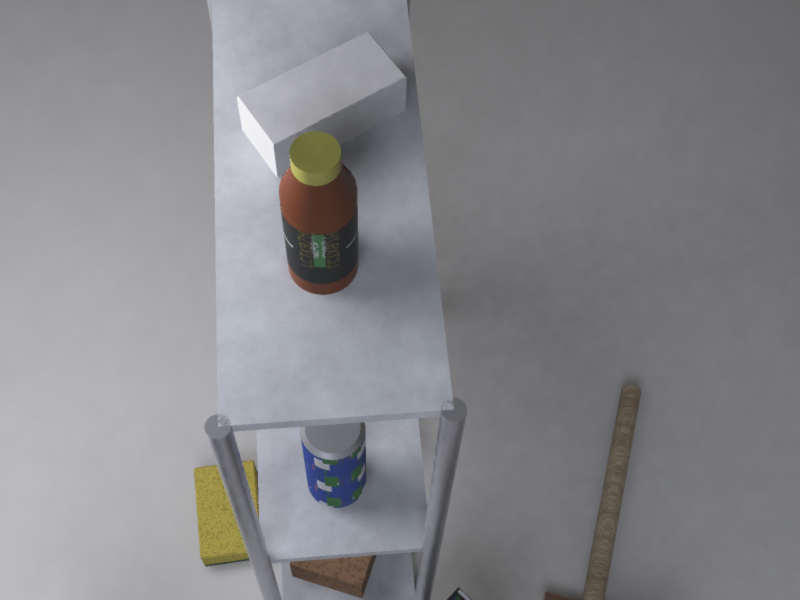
- distance camera the box seen at (323,99)
A) 1711 mm
B) 1174 mm
C) 806 mm
D) 2494 mm
- C) 806 mm
- How far is the bottle seen at (319,215) from where the picture was taken?
A) 2137 mm
B) 694 mm
C) 396 mm
D) 1218 mm
- B) 694 mm
- How far is the can seen at (335,462) from me, looking through this camera?
A) 1326 mm
B) 930 mm
C) 1892 mm
D) 2698 mm
- B) 930 mm
- Would you say pixel (86,167) sits under 3000 mm away from the camera?
A) Yes
B) No
- A) Yes
- Answer this for the image: pixel (335,157) closer to the camera than pixel (632,414)?
A) Yes
B) No
- A) Yes
- Tell me the distance from the camera to pixel (604,487).
A) 894 mm
B) 1381 mm
C) 3293 mm
D) 2133 mm
- B) 1381 mm
- How far would I have to move to get from the can seen at (335,462) to the bottle seen at (319,215) in a straight line?
A) 550 mm
B) 297 mm
- B) 297 mm
- Looking at this photo, what's the depth of pixel (233,520)?
A) 426 mm
B) 754 mm
C) 2362 mm
D) 1335 mm
- D) 1335 mm
